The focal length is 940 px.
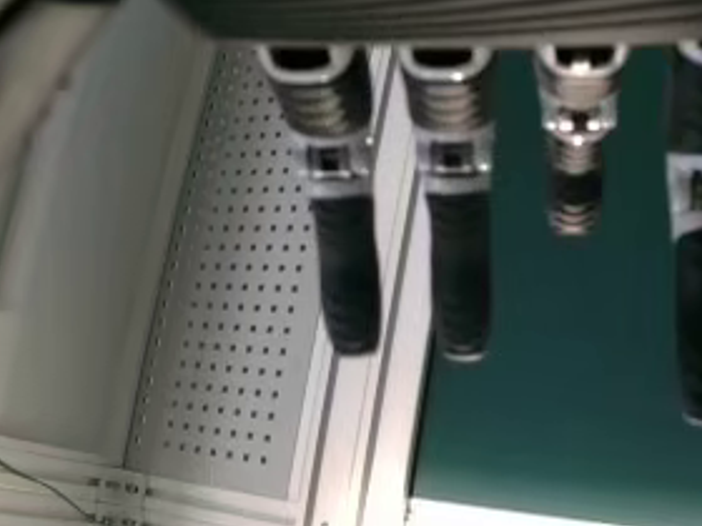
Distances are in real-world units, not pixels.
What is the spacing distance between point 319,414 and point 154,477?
0.759ft

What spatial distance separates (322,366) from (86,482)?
303mm

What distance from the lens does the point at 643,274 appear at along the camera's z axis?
0.79 m

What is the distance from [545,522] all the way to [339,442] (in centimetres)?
22.7

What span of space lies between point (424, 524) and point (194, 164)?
0.53 metres

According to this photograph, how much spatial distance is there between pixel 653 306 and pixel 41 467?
639 mm

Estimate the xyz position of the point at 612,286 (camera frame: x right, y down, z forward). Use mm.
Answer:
(229, 20, 805)

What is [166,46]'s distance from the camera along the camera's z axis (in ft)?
3.66

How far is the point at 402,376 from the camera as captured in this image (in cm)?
89.6

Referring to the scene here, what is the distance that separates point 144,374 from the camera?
1.09m

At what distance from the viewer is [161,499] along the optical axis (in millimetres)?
1019

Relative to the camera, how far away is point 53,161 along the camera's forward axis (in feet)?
3.21

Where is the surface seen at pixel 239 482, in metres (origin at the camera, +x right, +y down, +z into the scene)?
(-0.120, 0.228, 0.973)

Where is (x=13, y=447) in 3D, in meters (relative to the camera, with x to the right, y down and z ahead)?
(-0.348, 0.185, 0.934)

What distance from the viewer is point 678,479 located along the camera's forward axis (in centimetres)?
72.9

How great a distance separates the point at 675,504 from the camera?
726mm

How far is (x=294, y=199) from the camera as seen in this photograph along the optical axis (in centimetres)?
103.7
